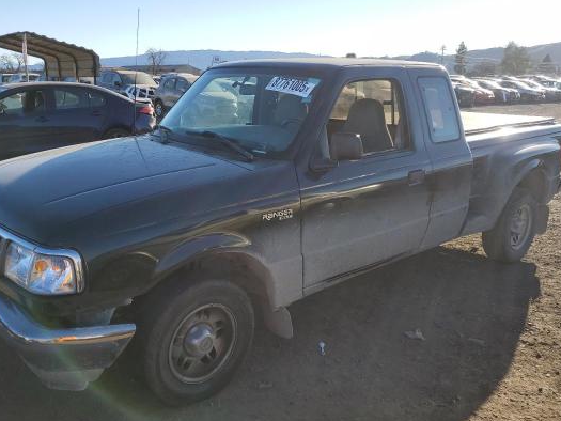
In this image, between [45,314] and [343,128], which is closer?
[45,314]

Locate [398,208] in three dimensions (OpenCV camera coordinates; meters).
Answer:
(0.86, -0.01, 3.87)

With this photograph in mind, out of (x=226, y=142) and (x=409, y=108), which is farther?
(x=409, y=108)

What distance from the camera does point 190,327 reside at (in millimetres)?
2885

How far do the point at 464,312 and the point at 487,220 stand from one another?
1010 mm

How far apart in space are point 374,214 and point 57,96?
24.2 feet

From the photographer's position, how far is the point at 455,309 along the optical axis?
446 centimetres

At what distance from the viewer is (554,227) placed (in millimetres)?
6899

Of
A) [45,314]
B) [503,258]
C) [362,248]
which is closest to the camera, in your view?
[45,314]

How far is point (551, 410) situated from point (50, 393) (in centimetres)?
301

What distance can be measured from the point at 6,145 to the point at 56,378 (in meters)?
7.35

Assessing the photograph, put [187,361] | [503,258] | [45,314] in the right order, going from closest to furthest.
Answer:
[45,314] → [187,361] → [503,258]

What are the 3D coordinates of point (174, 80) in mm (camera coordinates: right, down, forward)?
(-4337, -5318, 21353)

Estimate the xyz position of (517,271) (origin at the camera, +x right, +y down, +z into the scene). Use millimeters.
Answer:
(2397, 622, 5351)

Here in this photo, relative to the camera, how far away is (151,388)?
9.18ft

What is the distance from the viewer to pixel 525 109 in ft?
101

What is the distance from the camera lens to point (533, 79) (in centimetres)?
5025

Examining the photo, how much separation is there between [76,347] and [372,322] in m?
2.45

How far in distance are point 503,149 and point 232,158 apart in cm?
299

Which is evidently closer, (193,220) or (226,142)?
(193,220)

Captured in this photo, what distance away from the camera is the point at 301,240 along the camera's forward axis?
10.7ft

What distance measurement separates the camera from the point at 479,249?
5959mm

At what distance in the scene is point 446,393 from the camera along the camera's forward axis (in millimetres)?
3286
